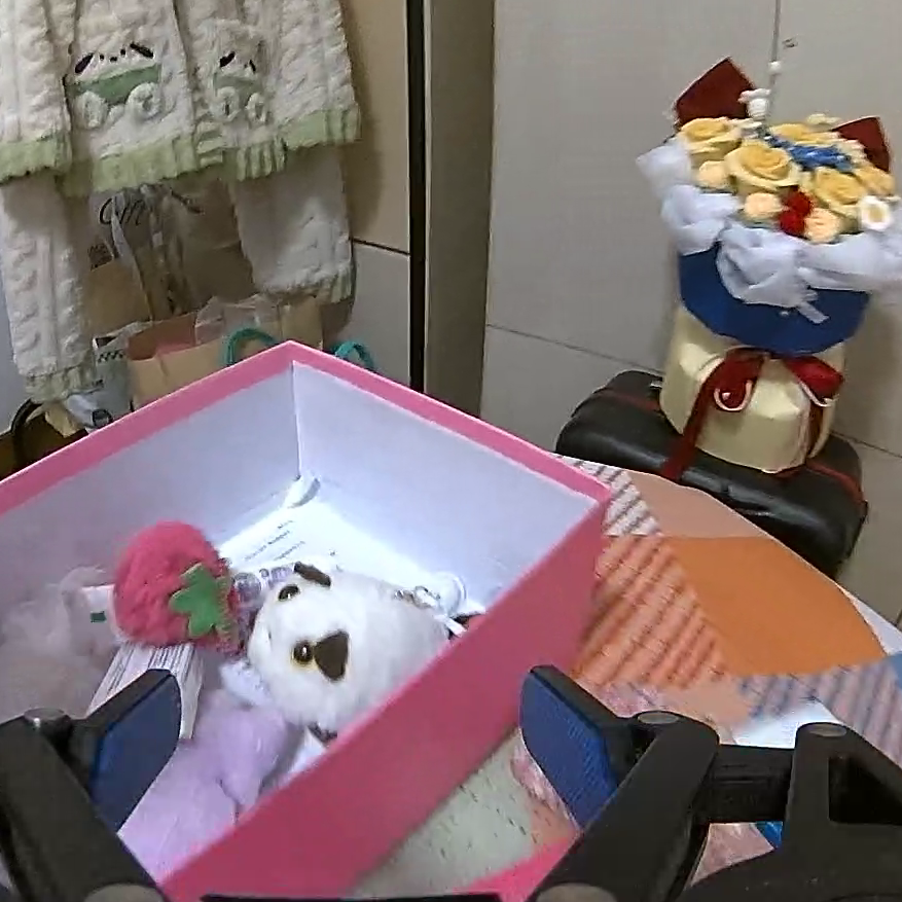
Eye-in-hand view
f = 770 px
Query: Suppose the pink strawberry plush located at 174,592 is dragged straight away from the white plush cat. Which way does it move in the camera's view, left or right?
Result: Left.
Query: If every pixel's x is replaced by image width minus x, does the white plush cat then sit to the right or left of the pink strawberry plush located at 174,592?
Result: Left.
